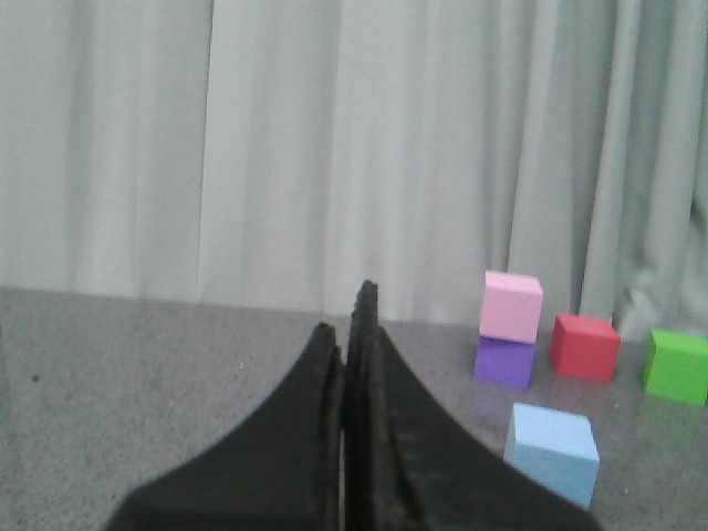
Input: Find the depth of the spot at pixel <207, 318>. Give it in inches.
Output: The depth is 29.1 in.
Input: Find the depth of the spot at pixel <637, 325>. Give it in inches.
Output: The depth is 31.2 in.
Input: Find the depth of the spot at pixel <455, 362>. Give it in inches.
Output: The depth is 26.5 in.
Input: Find the depth of the spot at pixel <89, 246>. Give it in inches.
Output: The depth is 30.9 in.
Input: Find the depth of the spot at pixel <641, 254>. Give it in inches.
Output: The depth is 30.7 in.
Input: Find the depth of the spot at pixel <395, 42>. Give it in inches.
Output: The depth is 28.5 in.
Input: How far is the spot at pixel <273, 143> from where the picture was taken, in inches?
Output: It's about 29.4 in away.
Input: Give an estimate of the distance between the spot at pixel <641, 254> and the spot at pixel <207, 318>. Give it in inches.
Output: About 24.2 in.
